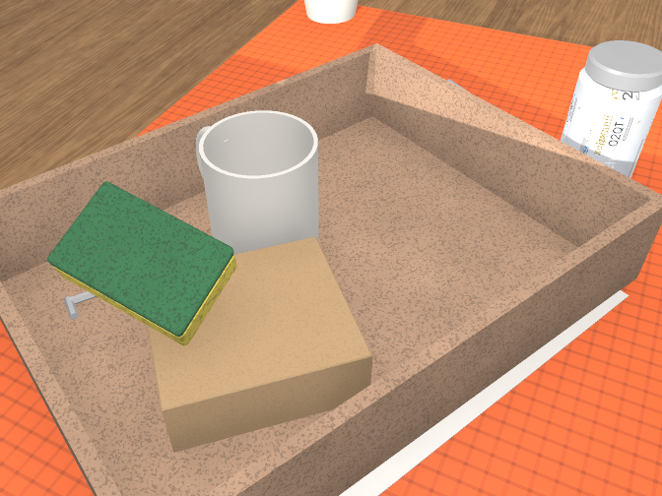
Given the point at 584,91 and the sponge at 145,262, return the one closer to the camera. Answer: The sponge at 145,262, it seems.
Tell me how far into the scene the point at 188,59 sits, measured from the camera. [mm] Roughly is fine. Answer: Approximately 2350 millimetres.
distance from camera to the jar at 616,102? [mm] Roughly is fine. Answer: About 515 millimetres from the camera.
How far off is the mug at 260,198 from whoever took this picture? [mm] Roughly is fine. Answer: I'd say 444 millimetres.
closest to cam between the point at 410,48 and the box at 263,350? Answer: Going with the box at 263,350.
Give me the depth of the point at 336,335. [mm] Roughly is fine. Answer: 411 millimetres.
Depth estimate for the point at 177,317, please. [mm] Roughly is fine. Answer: I'd say 380 millimetres.
